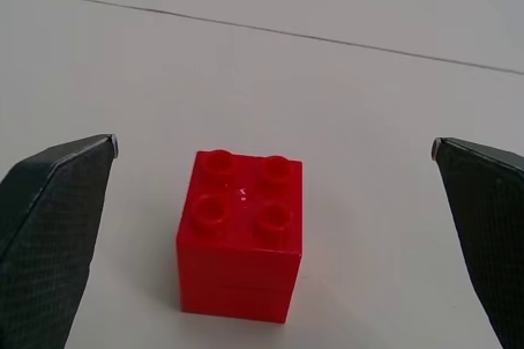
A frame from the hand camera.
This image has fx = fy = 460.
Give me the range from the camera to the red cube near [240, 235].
11.3 centimeters.
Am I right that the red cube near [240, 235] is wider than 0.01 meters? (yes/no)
Yes.
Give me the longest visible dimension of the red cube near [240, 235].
4.5 centimeters.
